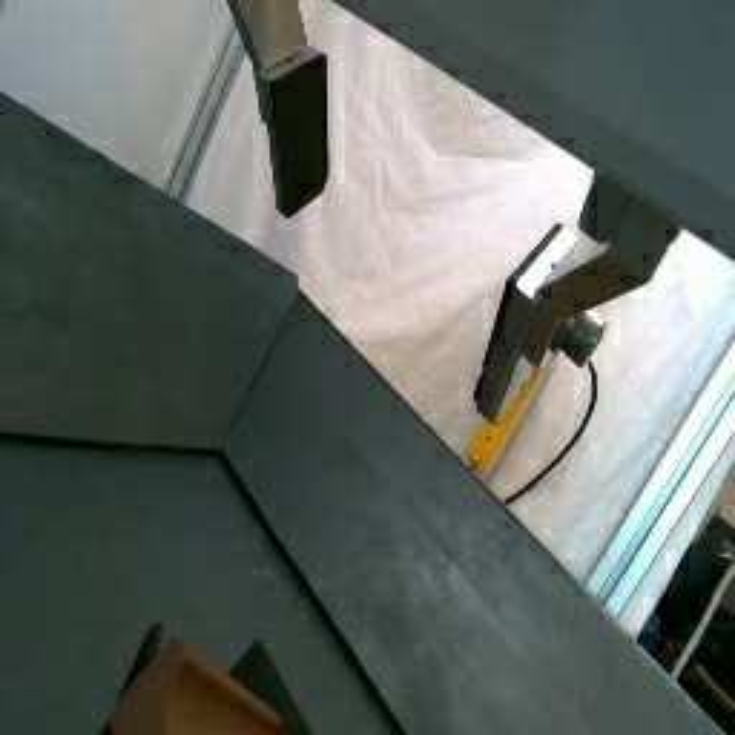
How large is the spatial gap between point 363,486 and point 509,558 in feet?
0.53

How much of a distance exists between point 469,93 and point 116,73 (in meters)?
0.63

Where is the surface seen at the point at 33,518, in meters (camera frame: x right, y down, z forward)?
(-0.227, 0.077, 0.311)

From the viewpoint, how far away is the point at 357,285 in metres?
0.71

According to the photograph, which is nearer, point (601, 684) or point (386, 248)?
point (601, 684)

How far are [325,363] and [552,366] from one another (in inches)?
11.38

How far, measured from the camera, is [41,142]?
0.38 metres

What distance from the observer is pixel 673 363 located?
508 mm

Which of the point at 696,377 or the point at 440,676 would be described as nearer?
the point at 440,676

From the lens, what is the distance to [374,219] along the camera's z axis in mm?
733

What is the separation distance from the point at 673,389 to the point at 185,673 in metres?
0.54

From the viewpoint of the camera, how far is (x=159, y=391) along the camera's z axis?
0.45 m

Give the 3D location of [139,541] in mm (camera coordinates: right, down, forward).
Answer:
(-175, 102, 356)

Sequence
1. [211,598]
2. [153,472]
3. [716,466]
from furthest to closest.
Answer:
[716,466], [153,472], [211,598]

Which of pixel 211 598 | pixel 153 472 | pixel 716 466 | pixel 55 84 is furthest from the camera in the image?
pixel 55 84

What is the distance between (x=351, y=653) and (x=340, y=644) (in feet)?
0.05

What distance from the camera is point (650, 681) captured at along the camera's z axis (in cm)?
40.0

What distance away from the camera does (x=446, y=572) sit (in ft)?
1.46

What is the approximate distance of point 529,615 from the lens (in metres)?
0.43

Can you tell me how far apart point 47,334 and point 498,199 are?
55.7 cm

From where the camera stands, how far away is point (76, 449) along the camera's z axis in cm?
38.3

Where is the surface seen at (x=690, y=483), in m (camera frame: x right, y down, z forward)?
(0.340, 0.087, 0.456)

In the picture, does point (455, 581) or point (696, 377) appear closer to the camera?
point (455, 581)
